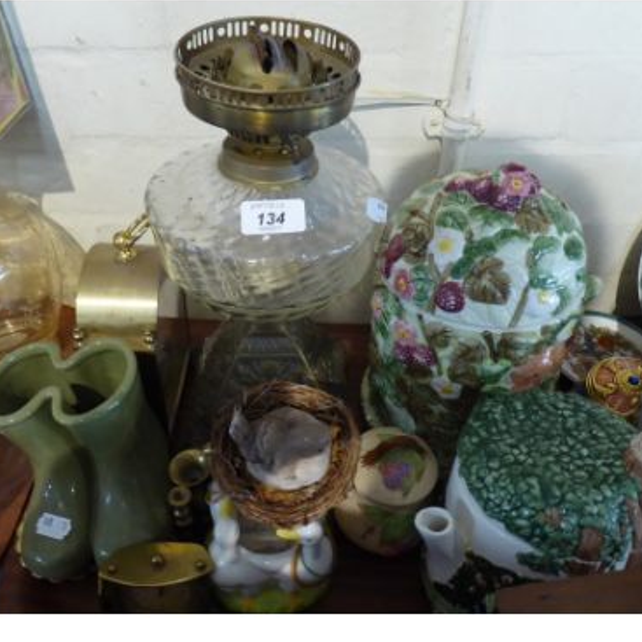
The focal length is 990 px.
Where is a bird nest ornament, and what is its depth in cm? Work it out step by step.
Position in the image: (286, 453)
Opposite edges: (214, 476), (357, 427)
Size in the image = sqrt((357 - 214)**2 + (476 - 427)**2) = 151 px
True size ~ 10.0 cm
Depth = focal length * true size / size in the image = 990 * 10.0 / 151 = 65.6 cm
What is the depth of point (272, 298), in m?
0.683
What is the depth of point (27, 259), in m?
0.850
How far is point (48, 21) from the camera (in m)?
0.749
